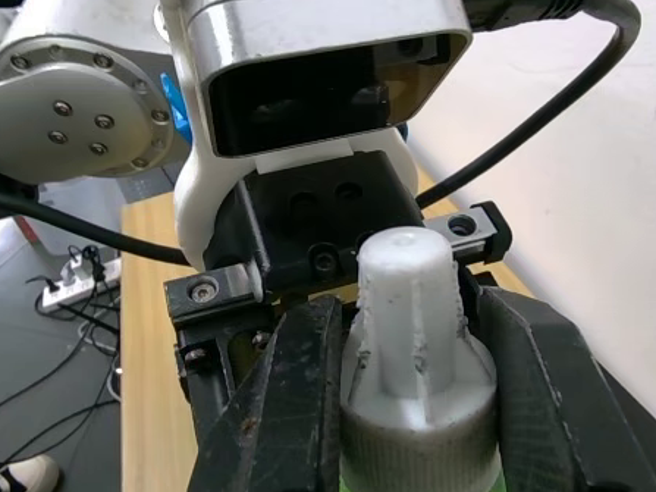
**Question:** Along the viewing direction, how far away is the spot at (451, 182) (centimetres)? Digits only.
**Answer:** 19.4

**Question:** I need to know if the spot at (420, 260) is closer than 13 cm to the camera. Return a boolean.
**Answer:** True

**Question:** What's the distance to the spot at (609, 382) from the camera position (centimetres)? Digits only.
**Answer:** 6.8

**Question:** What's the depth to the spot at (565, 341) (centimetres)? Digits only.
**Answer:** 7.4

**Question:** Which one's further back, the spot at (44, 213) or the spot at (319, 163)?
**Answer:** spot at (44, 213)

**Question:** Depth of the spot at (294, 49) from the viewer (centimetres)? Digits only.
**Answer:** 8.2

**Question:** Measure how far the spot at (44, 213) and the spot at (609, 382) are from each other. In centimetres, please. Digits only.
**Answer:** 18.7

**Question:** Judging from the image, how far is the spot at (319, 163) from the spot at (294, 49) (centimetres)? Digits only.
**Answer:** 5.3

